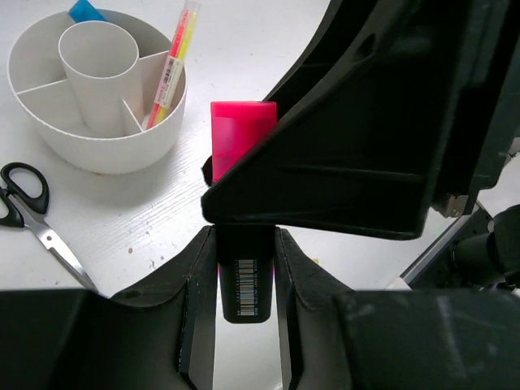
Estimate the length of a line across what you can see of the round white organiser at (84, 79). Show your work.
Physical span ≈ 14.5 cm
Edges: (35, 128), (169, 48)
Span in pixels = √((169 − 35)² + (128 − 48)²) = 156 px
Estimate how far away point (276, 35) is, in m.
0.496
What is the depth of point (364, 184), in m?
0.107
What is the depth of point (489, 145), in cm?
9.5
